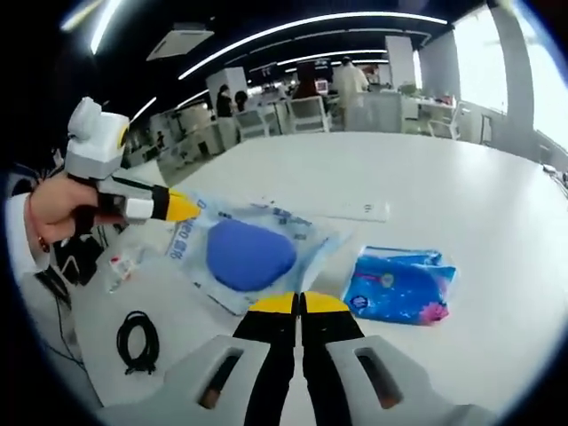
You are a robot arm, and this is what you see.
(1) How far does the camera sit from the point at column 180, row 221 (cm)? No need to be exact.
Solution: Depth: 20 centimetres.
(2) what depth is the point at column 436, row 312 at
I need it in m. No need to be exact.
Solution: Around 0.14 metres.
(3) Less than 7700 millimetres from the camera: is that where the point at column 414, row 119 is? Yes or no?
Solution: Yes
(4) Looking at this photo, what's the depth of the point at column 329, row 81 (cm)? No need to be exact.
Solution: I'd estimate 264 centimetres.
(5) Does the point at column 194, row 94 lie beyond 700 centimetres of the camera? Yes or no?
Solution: No
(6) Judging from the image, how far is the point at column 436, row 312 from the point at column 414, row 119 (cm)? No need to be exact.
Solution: I'd say 536 centimetres.
